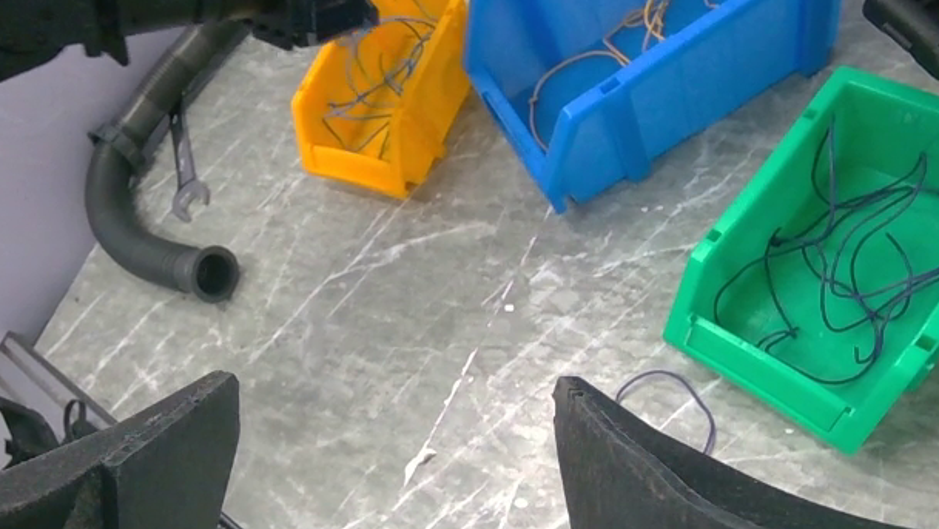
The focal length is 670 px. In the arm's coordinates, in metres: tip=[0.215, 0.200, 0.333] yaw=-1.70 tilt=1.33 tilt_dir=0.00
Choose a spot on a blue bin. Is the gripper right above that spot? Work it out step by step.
Blue bin: pixel (617, 111)
Going straight down, the gripper lands at: (650, 526)
Error right in the picture ≈ 0.028 m (as if seen from straight overhead; perspective puts the point's pixel left of the landing spot)
Error up in the picture ≈ 0.241 m
Picture right, in the arm's axes = (cos(yaw), sin(yaw)) = (cos(-1.70), sin(-1.70)) = (-0.129, -0.992)
Picture up, in the arm's axes = (-sin(yaw), cos(yaw)) = (0.992, -0.129)
Move = error right × picture right + error up × picture up = 0.028 × (-0.129, -0.992) + 0.241 × (0.992, -0.129) = (0.235, -0.059) m
New position = tip + move = (0.215, 0.200) + (0.235, -0.059) = (0.450, 0.141) m
Distance to move = √(0.235² + (-0.059)²) = 0.242 m
Lined up (within 0.02 m)? 0.242 ≥ 0.02, so no
